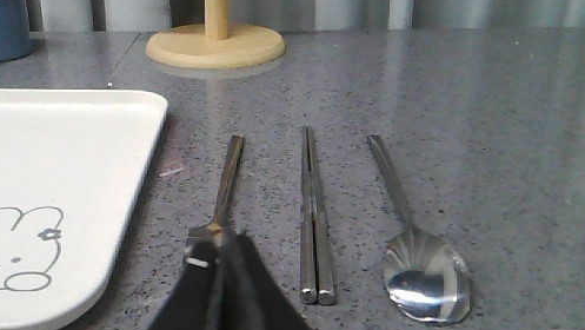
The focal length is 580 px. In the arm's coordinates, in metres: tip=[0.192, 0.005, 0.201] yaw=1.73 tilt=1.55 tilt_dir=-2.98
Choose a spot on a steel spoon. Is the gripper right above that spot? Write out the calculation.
Steel spoon: pixel (418, 263)
Going straight down, the gripper lands: below the image
Gap right in the image ~ 0.082 m
Gap up in the image ~ 0.128 m
Image right, in the arm's axes = (cos(yaw), sin(yaw)) = (cos(1.73), sin(1.73)) = (-0.159, 0.987)
Image up, in the arm's axes = (-sin(yaw), cos(yaw)) = (-0.987, -0.159)
Move = gap right * image right + gap up * image up = 0.082 * (-0.159, 0.987) + 0.128 * (-0.987, -0.159) = (-0.139, 0.061) m
Target = tip + move = (0.192, 0.005) + (-0.139, 0.061) = (0.053, 0.066) m
Length of the move = sqrt((-0.139)**2 + 0.061**2) = 0.152 m
Lined up (within 0.02 m)? 0.152 >= 0.02, so no
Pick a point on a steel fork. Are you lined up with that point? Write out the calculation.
Steel fork: pixel (224, 192)
Going straight down, the gripper lands: below the image
Gap right in the image ~ -0.006 m
Gap up in the image ~ 0.196 m
Image right, in the arm's axes = (cos(yaw), sin(yaw)) = (cos(1.73), sin(1.73)) = (-0.159, 0.987)
Image up, in the arm's axes = (-sin(yaw), cos(yaw)) = (-0.987, -0.159)
Move = gap right * image right + gap up * image up = -0.006 * (-0.159, 0.987) + 0.196 * (-0.987, -0.159) = (-0.192, -0.037) m
Target = tip + move = (0.192, 0.005) + (-0.192, -0.037) = (0.000, -0.032) m
Length of the move = sqrt((-0.192)**2 + (-0.037)**2) = 0.196 m
Lined up (within 0.02 m)? 0.196 >= 0.02, so no
